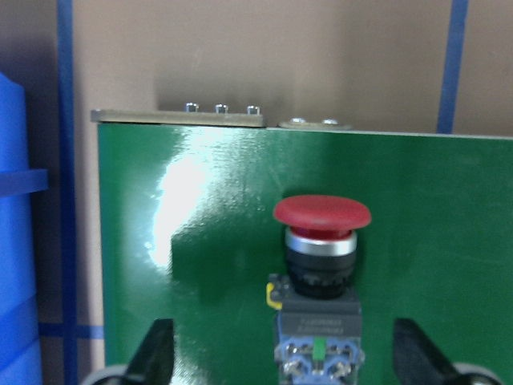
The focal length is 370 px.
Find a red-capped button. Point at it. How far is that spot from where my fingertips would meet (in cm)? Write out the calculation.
Where the fingertips would meet: at (287, 327), depth ~ 16.0 cm
Red-capped button: at (316, 216), depth ~ 16.1 cm
Forward = object depth - fingertip depth = 16.1 - 16.0 = 0.1 cm
Right of the fingertips ~ 1.2 cm
Down from the fingertips ~ -4.8 cm
Straight-line distance = sqrt(forward**2 + right**2 + down**2) = sqrt(0.1**2 + 1.2**2 + (-4.8)**2) = 4.9 cm
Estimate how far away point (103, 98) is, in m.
0.236
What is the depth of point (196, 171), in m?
0.171
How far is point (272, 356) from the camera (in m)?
0.183
